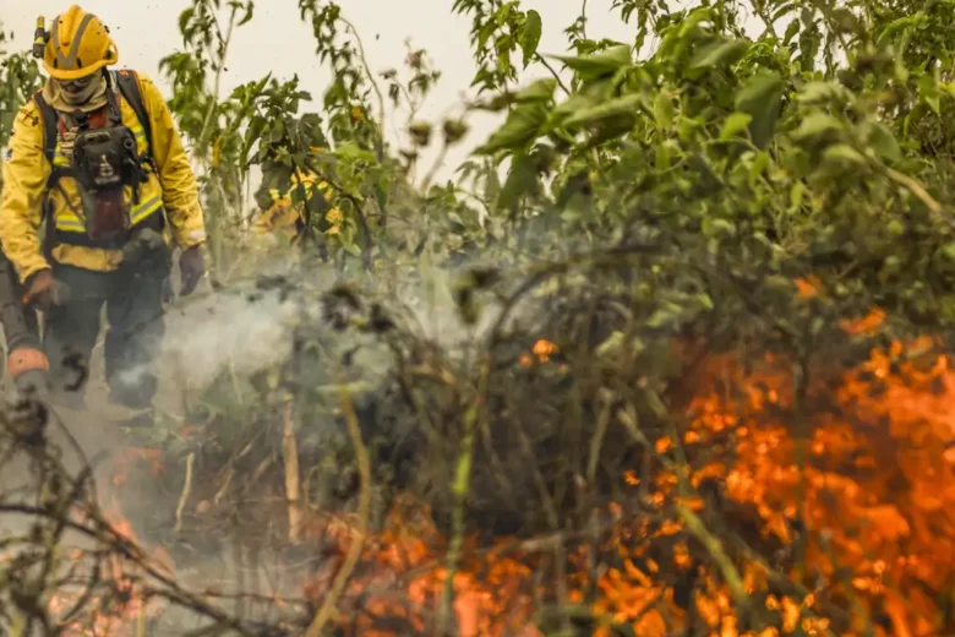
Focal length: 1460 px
**Question:** Which sits closer to the camera, the dark trousers at (121, 331) or the yellow helmet at (77, 45), in this frame?
A: the dark trousers
B: the yellow helmet
**Answer:** A: the dark trousers

**Question:** camera to the spot at pixel (904, 425) distance pls
A: 2.81m
B: 1.82m
C: 4.34m
**Answer:** A: 2.81m

**Question:** Given the spot at pixel (951, 490) and the spot at pixel (26, 363), return the one closer to the camera.
A: the spot at pixel (26, 363)
B: the spot at pixel (951, 490)
**Answer:** B: the spot at pixel (951, 490)

